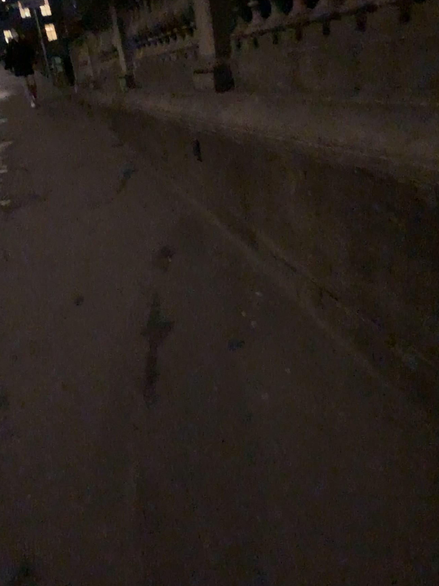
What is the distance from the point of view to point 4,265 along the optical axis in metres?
3.53

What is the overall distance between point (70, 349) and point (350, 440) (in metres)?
1.34

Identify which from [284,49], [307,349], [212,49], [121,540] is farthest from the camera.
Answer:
[212,49]

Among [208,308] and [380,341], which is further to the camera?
[208,308]

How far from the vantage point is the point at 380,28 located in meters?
1.86

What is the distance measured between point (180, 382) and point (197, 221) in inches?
69.3

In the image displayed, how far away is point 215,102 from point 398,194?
6.36ft

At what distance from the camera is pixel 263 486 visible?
165 cm

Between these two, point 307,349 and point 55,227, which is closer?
point 307,349

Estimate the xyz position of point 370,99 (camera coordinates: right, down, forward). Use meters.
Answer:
(0.52, -0.66, 1.82)

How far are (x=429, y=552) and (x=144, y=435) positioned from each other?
3.17ft

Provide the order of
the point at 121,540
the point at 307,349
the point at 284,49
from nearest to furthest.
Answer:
the point at 121,540 < the point at 307,349 < the point at 284,49

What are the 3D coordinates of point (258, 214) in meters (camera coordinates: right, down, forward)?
(0.20, -0.40, 2.72)

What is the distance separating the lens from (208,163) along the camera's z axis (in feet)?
11.1

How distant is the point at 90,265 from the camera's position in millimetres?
3338

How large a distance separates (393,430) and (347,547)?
18.0 inches

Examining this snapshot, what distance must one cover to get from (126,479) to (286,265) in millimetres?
1253

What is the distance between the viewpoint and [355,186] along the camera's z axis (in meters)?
1.80

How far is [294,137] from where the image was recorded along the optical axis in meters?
2.16

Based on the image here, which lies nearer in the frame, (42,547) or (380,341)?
(42,547)

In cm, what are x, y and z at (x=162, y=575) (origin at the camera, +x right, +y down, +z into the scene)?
(-15, 74, 145)

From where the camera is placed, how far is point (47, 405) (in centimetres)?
213

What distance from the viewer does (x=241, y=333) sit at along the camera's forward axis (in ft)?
7.80
